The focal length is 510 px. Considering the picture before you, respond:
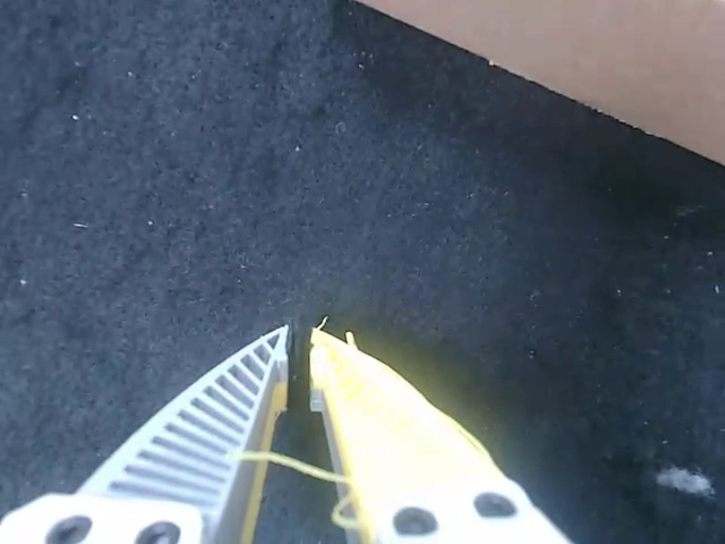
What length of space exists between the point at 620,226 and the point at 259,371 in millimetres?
102

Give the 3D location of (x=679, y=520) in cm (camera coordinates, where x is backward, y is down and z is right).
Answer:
(-13.2, 6.6, 8.5)

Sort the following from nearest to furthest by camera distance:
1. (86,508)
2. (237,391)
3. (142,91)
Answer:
(86,508) < (237,391) < (142,91)

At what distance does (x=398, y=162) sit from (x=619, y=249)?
0.210ft

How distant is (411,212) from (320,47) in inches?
2.05

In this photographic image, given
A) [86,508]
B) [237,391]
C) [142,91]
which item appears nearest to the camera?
[86,508]

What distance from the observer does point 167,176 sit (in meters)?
0.137

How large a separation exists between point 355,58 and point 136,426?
11.3 centimetres

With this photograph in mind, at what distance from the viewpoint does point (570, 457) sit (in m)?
0.135

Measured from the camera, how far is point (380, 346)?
0.135 metres

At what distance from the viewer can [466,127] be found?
0.463 ft

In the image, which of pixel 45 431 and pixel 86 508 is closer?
pixel 86 508

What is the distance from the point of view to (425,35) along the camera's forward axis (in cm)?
14.3

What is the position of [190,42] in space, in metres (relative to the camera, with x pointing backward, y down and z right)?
(-0.141, -0.061, -0.043)

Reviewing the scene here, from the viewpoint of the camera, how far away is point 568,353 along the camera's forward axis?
13.6cm

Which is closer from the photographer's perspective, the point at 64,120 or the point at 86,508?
the point at 86,508

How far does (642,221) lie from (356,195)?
0.256 ft

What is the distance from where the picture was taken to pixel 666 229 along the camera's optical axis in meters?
0.140

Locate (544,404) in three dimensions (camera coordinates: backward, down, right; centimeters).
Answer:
(-13.5, 3.6, 5.1)

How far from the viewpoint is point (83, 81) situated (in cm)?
13.9

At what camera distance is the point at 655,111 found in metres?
0.134

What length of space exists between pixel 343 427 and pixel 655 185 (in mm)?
110
